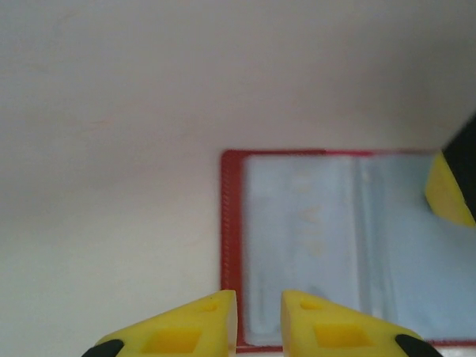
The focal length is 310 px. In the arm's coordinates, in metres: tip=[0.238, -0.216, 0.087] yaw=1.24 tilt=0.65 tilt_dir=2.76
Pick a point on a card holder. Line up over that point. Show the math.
Card holder: at (341, 229)
Where the gripper would land: (253, 283)
Gap right in the picture: about 0.048 m
Gap up in the picture: about 0.028 m
Picture right, in the arm's axes = (cos(yaw), sin(yaw)) = (cos(1.24), sin(1.24)) = (0.325, 0.946)
Picture up, in the arm's axes = (-sin(yaw), cos(yaw)) = (-0.946, 0.325)
Move = gap right * picture right + gap up * picture up = 0.048 * (0.325, 0.946) + 0.028 * (-0.946, 0.325) = (-0.011, 0.055) m
Target = tip + move = (0.238, -0.216) + (-0.011, 0.055) = (0.227, -0.161) m
Distance to move = sqrt((-0.011)^2 + 0.055^2) = 0.056 m
Lined up to begin with (within 0.02 m)? 0.056 >= 0.02, so no
